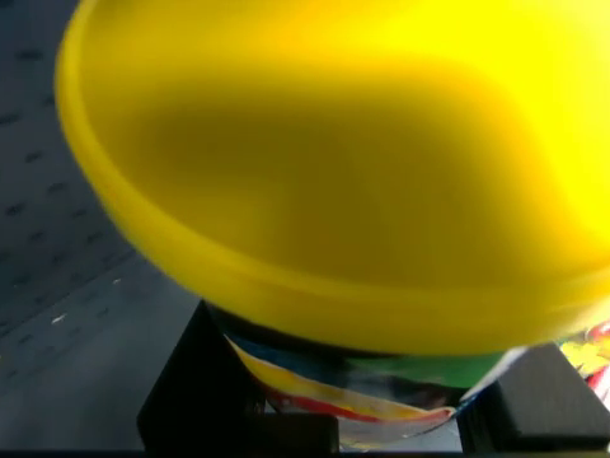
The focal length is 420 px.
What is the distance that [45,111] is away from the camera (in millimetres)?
251

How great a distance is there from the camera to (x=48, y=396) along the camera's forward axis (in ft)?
1.034

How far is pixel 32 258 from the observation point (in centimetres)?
28.9

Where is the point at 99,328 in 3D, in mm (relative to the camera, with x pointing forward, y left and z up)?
(350, 171, -84)

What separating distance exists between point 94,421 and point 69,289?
9.9 cm

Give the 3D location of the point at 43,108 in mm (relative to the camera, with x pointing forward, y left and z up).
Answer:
(250, 154, 71)

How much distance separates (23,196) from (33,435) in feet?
0.558

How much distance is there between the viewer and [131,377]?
0.318m

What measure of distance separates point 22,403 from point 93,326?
0.071 m

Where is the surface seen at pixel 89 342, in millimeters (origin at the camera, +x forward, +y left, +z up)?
(342, 175, -94)

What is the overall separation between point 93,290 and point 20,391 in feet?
0.298

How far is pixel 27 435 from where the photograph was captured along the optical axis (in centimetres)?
29.6

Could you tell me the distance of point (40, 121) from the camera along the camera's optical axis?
0.252m

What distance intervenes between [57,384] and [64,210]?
0.455ft

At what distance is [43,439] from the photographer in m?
0.293

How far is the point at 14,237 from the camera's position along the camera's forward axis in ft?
0.900

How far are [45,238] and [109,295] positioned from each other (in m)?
0.076

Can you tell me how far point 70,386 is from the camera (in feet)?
1.045
